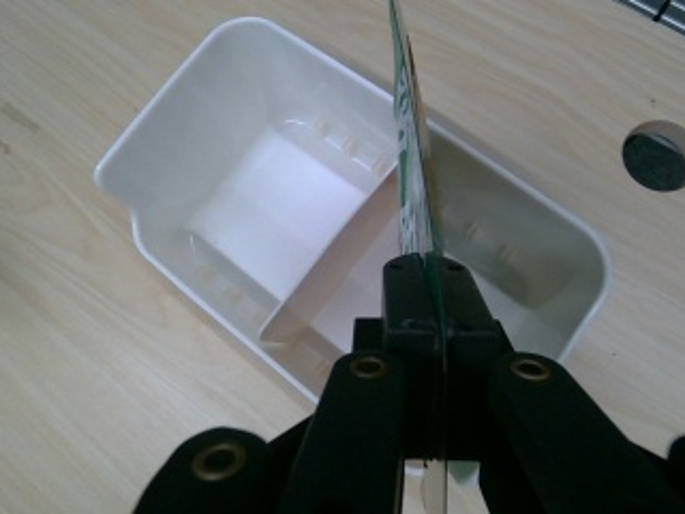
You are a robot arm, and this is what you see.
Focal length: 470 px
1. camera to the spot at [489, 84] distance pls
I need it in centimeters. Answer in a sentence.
Along the camera's viewing axis, the spot at [489, 84] is 32.0 cm out.
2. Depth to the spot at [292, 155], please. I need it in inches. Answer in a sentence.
From where the picture was taken, the spot at [292, 155] is about 12.9 in away.
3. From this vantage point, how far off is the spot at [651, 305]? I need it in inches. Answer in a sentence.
The spot at [651, 305] sits 10.7 in from the camera.
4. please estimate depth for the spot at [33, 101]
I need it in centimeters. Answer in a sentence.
The estimated depth of the spot at [33, 101] from the camera is 37.9 cm.
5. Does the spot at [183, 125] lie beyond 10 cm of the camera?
Yep
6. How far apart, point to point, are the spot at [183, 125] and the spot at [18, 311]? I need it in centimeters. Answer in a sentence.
The actual distance between the spot at [183, 125] and the spot at [18, 311] is close to 19.5 cm.
